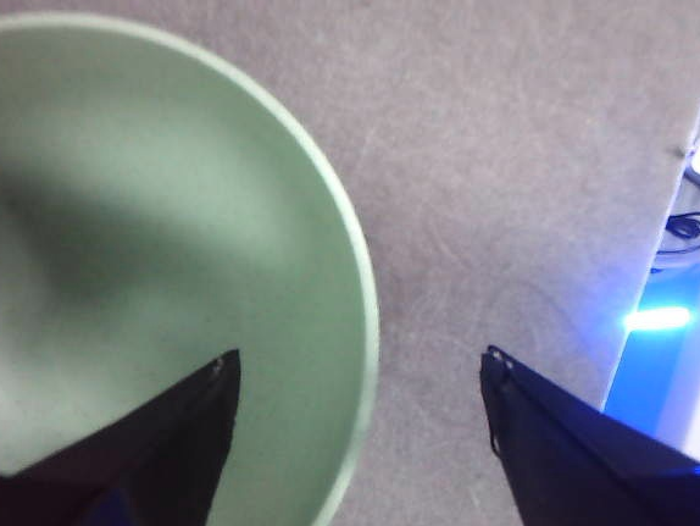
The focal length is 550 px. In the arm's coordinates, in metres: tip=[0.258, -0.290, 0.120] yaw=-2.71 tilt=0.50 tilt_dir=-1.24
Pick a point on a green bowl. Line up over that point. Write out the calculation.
Green bowl: at (160, 222)
Going straight down, the gripper lands at: (362, 366)
Error right in the picture ~ -0.070 m
Error up in the picture ~ 0.047 m
Picture right, in the arm's axes = (cos(yaw), sin(yaw)) = (cos(-2.71), sin(-2.71)) = (-0.908, -0.418)
Picture up, in the arm's axes = (-sin(yaw), cos(yaw)) = (0.418, -0.908)
Move = error right * picture right + error up * picture up = -0.070 * (-0.908, -0.418) + 0.047 * (0.418, -0.908) = (0.083, -0.013) m
Goal = tip + move = (0.258, -0.290) + (0.083, -0.013) = (0.341, -0.303) m
Distance to move = sqrt(0.083**2 + (-0.013)**2) = 0.084 m
Lined up before the move (within 0.02 m)? 0.084 >= 0.02, so no
